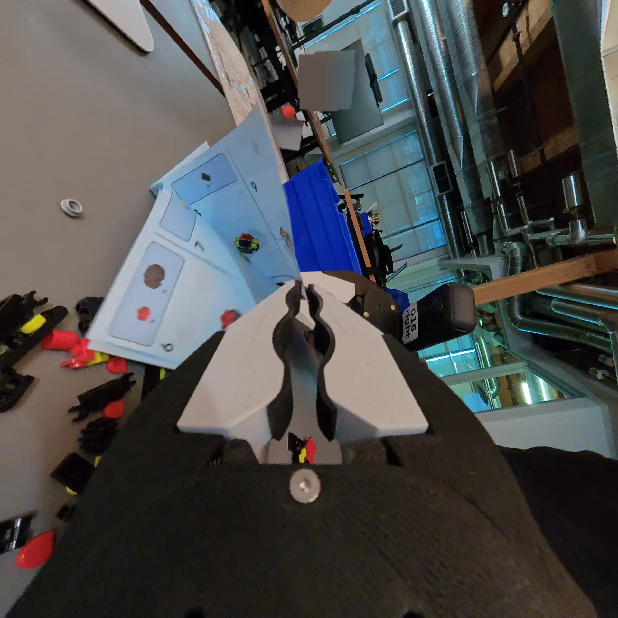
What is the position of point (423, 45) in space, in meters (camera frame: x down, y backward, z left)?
(-4.568, -4.496, -1.984)

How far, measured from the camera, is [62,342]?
10.3cm

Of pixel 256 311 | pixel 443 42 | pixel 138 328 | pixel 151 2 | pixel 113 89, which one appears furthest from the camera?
pixel 443 42

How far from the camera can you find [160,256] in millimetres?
155

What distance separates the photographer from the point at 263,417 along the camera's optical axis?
6.8cm

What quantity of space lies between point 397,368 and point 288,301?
0.054 m

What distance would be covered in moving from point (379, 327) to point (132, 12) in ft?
1.139

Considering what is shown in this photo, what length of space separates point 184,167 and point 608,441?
12.261ft

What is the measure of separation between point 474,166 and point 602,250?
2857 millimetres

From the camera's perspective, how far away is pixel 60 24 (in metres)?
0.151

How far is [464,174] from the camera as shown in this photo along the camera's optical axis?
457.0 cm

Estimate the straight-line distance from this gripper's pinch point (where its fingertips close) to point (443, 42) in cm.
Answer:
630.6

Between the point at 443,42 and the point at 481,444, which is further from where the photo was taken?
the point at 443,42

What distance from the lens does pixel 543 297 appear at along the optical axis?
3.292 meters

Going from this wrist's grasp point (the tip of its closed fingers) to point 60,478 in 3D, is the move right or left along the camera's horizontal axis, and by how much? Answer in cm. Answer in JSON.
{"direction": "left", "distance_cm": 8.7}

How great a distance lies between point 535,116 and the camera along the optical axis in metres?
3.212

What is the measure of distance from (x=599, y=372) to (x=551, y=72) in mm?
3357

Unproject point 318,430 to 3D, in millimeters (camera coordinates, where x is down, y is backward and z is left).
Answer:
(162, -345, -13)

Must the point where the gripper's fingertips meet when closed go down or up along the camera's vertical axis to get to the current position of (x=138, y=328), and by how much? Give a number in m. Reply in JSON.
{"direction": "down", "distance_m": 0.024}

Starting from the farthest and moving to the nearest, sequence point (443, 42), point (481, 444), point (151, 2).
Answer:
point (443, 42) > point (151, 2) > point (481, 444)

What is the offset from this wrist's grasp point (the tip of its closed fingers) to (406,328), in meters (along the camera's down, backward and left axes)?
(0.035, -0.115, -0.100)

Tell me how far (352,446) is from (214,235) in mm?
175

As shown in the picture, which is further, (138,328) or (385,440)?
(138,328)

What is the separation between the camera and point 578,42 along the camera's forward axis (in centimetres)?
183.2

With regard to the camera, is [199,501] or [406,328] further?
[406,328]

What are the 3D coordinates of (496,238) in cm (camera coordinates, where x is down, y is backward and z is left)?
(-112.9, -418.2, -301.9)

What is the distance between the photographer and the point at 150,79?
21.9 cm
